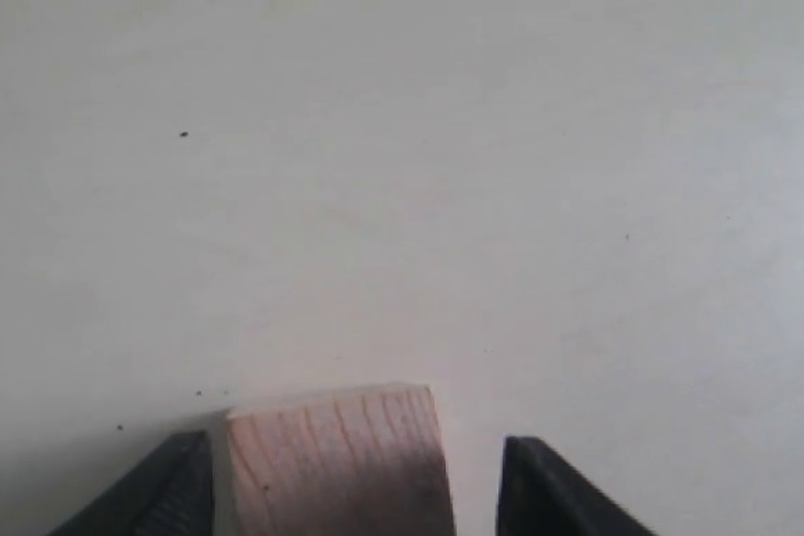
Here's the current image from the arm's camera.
Q1. Check the distance from my fingertips to the grainy wood cube.
A1. 1.3 cm.

